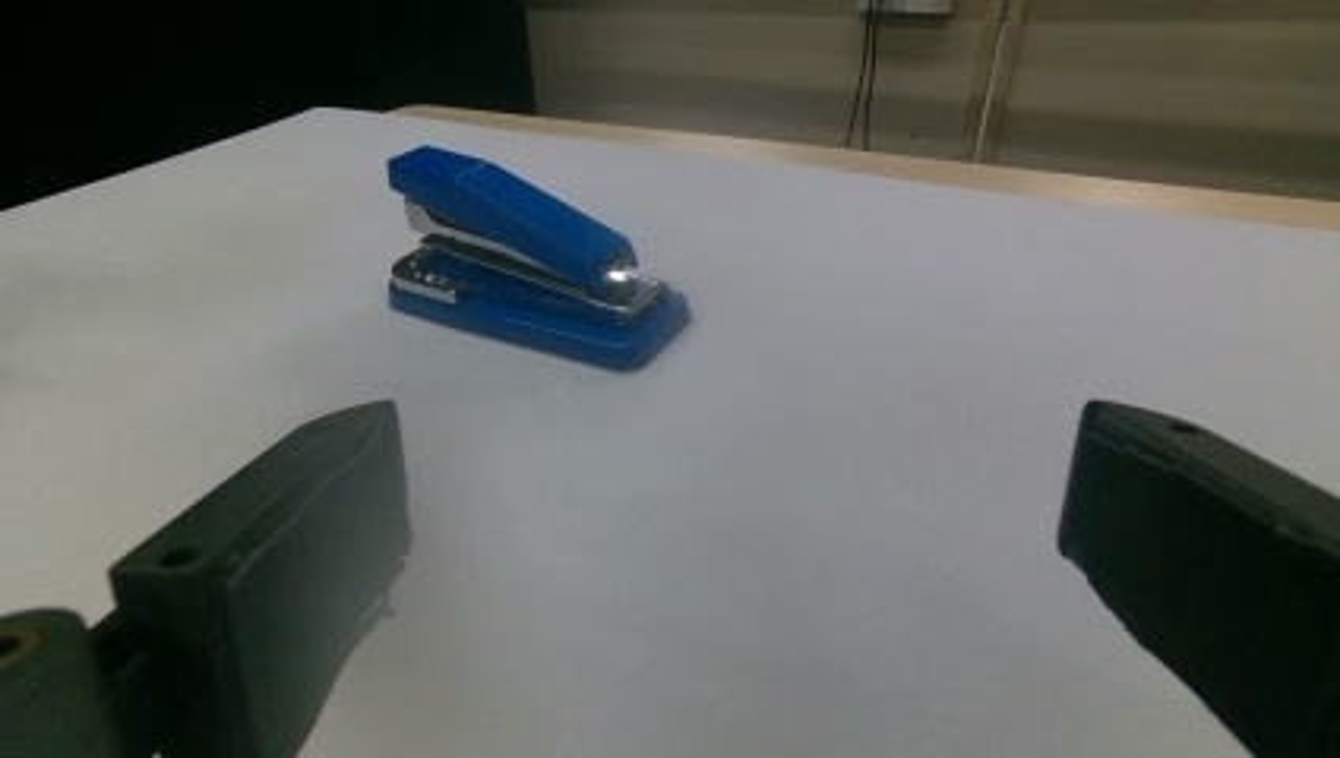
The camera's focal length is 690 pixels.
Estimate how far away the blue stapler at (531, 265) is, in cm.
27.0
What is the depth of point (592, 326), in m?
0.261
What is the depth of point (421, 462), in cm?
22.1
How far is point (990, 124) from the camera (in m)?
1.345
